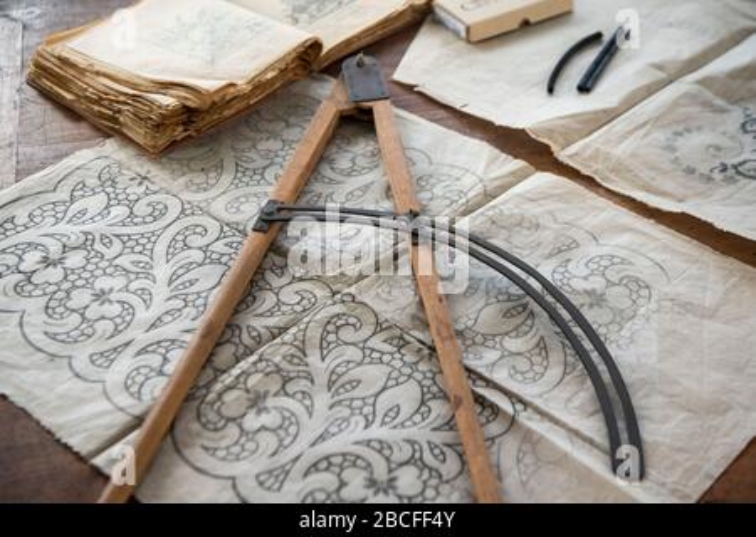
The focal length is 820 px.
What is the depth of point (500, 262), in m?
0.708
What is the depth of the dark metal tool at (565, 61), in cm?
99.3
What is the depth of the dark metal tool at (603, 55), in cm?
97.3
